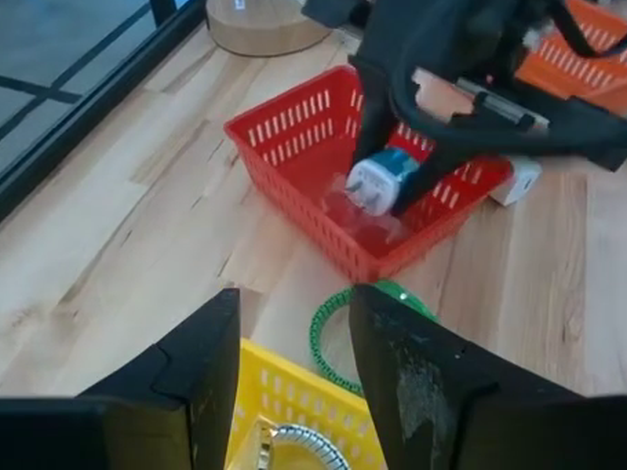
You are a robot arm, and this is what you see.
In the pointing direction, the distance still to close between the jaws and the charger at column 381, row 186 is 15.0 cm.
Relative to my fingers, the charger at column 381, row 186 is on my right.
